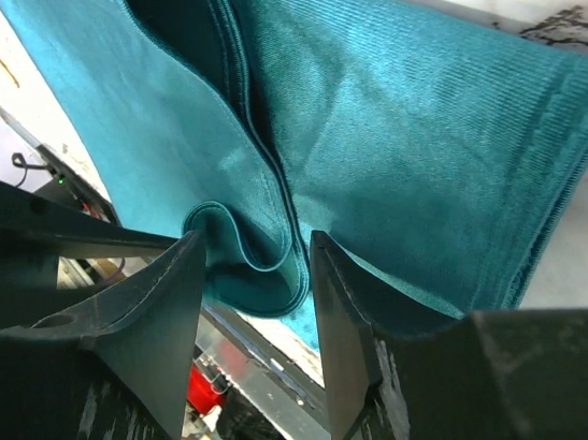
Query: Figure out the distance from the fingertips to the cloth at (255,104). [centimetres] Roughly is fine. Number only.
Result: 5
